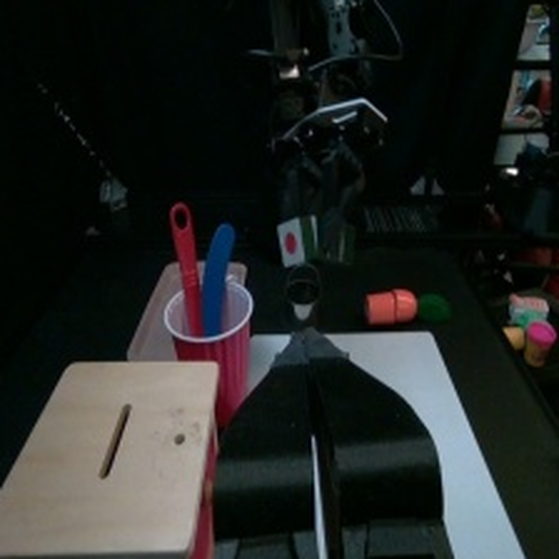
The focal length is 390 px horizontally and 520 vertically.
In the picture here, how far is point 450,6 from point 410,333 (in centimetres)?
38.3

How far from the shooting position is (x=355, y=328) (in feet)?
1.47

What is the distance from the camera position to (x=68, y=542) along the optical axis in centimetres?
21.4

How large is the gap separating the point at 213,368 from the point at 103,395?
0.263ft

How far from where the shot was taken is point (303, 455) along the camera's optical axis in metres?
0.08

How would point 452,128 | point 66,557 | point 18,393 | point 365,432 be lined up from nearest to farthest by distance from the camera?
1. point 365,432
2. point 66,557
3. point 18,393
4. point 452,128

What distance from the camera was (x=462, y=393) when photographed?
0.37 metres

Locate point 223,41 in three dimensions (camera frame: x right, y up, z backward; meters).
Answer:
(-0.085, 0.270, -0.588)

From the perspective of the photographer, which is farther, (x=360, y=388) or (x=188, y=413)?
(x=188, y=413)

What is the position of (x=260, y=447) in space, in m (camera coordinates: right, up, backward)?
(-0.004, -0.028, -0.086)

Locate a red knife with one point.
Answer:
[183, 238]

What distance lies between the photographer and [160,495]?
0.23 m

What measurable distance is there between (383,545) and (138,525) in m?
0.19

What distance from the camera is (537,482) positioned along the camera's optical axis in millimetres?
305

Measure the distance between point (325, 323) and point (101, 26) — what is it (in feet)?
1.56

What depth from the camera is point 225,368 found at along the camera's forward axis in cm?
32.6

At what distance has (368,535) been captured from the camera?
70 millimetres

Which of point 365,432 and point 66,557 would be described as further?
point 66,557

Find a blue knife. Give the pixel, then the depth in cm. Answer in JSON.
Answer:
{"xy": [220, 263], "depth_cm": 35.2}
